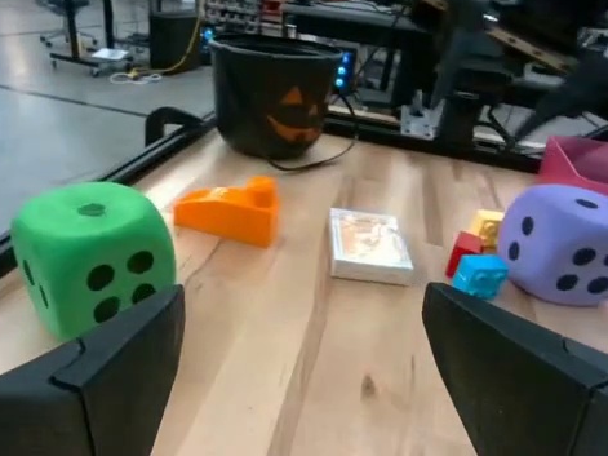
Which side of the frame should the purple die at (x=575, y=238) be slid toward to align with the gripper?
left

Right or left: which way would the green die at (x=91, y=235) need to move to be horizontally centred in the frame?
right

